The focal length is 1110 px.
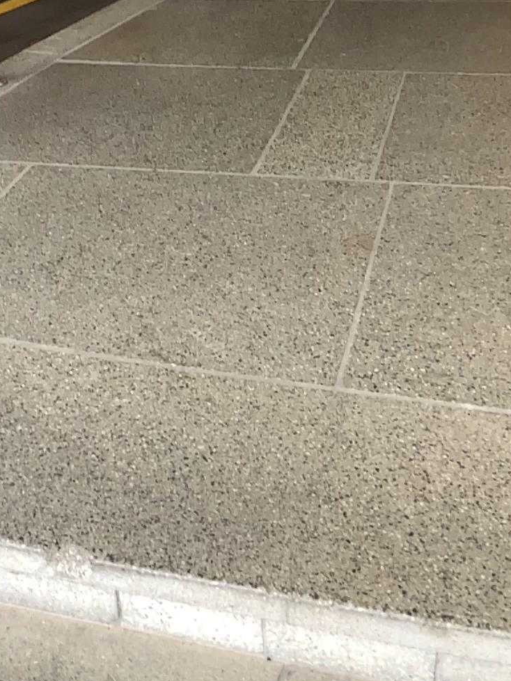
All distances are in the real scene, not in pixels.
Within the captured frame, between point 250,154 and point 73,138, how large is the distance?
0.41 m

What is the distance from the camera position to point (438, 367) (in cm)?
160

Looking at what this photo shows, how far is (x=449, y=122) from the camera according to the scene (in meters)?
2.43

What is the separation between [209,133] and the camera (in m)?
2.42

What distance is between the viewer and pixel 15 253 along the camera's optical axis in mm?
1951

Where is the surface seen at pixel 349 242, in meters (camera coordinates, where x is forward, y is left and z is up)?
(1.94, -0.17, 0.17)

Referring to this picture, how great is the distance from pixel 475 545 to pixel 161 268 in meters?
0.81

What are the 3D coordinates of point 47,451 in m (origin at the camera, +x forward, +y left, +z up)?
(1.45, 0.27, -0.14)

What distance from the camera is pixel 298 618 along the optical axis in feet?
4.17

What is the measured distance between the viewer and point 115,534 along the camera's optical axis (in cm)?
132

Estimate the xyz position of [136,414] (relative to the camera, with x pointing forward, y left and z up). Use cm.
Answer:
(152, 16, -10)

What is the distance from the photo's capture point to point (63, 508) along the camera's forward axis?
1360 millimetres

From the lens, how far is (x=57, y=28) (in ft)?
10.1

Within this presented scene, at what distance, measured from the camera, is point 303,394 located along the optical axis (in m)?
1.55
